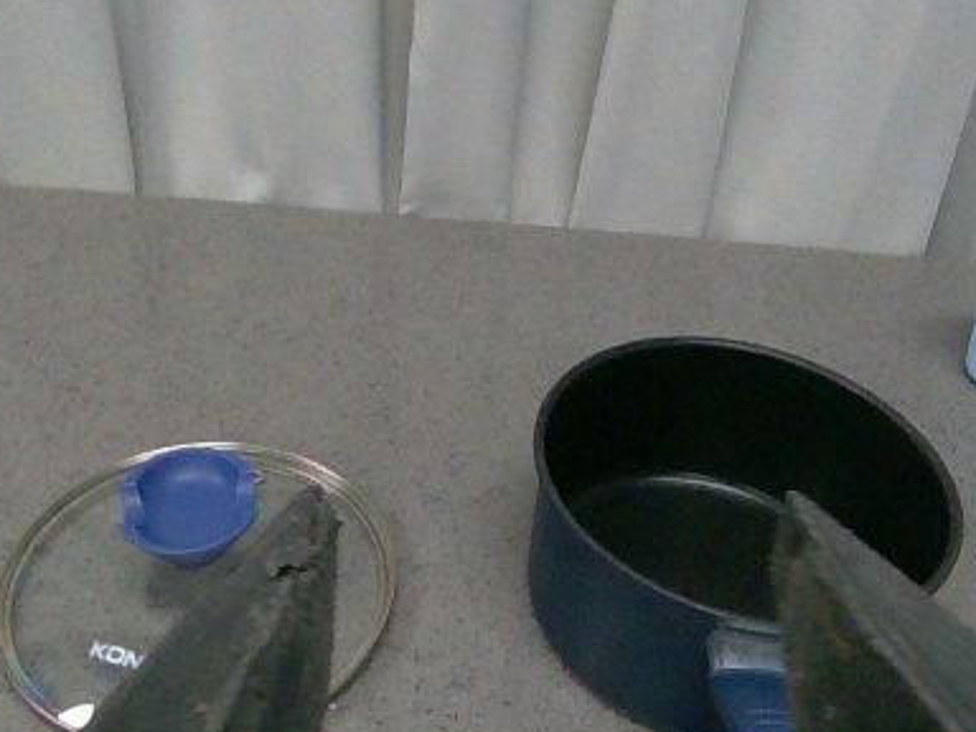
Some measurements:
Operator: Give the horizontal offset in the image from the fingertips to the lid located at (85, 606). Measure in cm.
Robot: 16.2 to the left
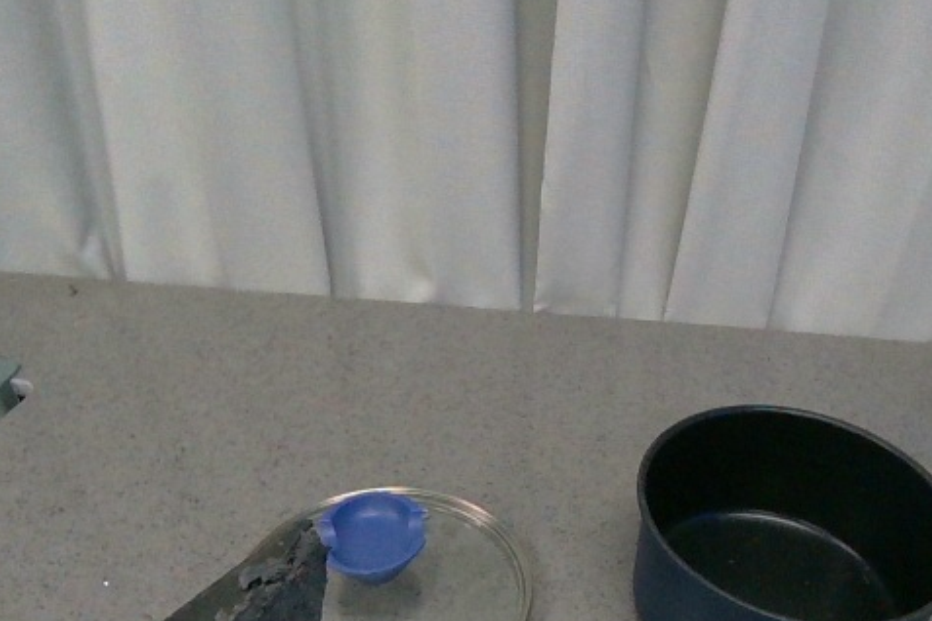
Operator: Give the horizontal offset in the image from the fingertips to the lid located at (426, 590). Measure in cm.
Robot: 9.2 to the left
